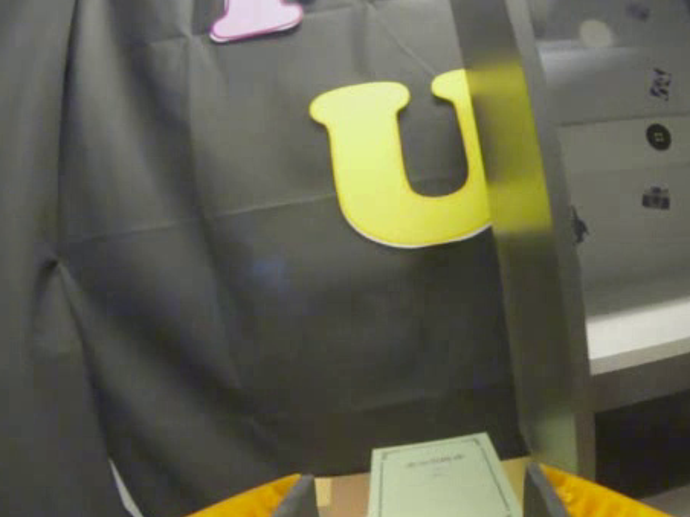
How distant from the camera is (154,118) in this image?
81.1 cm

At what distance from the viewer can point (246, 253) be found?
791 millimetres

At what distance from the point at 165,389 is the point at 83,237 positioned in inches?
13.58

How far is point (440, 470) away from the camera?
0.58 m

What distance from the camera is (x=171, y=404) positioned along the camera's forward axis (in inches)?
32.72

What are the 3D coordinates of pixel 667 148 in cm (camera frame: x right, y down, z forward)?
(43.8, -17.1, 54.7)

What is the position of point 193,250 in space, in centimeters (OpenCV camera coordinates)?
(-26.0, -1.3, 80.3)

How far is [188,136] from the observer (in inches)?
31.57

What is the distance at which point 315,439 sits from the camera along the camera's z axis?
2.647ft

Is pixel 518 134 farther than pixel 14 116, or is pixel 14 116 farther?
pixel 14 116

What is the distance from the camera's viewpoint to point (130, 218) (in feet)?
2.63

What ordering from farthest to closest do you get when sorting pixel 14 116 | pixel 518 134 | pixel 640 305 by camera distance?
pixel 14 116
pixel 640 305
pixel 518 134

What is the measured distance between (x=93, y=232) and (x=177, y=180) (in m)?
0.20

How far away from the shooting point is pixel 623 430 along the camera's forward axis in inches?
20.74

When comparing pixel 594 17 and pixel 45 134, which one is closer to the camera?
pixel 594 17

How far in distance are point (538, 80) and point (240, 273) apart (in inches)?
23.92

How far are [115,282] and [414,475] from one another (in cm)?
61.0

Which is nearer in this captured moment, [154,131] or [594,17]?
[594,17]

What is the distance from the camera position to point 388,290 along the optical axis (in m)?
0.76

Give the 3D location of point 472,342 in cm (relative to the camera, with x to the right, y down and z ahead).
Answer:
(20.0, 15.4, 74.6)

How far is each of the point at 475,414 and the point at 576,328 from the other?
0.50m

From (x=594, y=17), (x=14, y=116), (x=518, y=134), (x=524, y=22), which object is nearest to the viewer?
(x=524, y=22)

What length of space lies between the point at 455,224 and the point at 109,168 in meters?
0.62
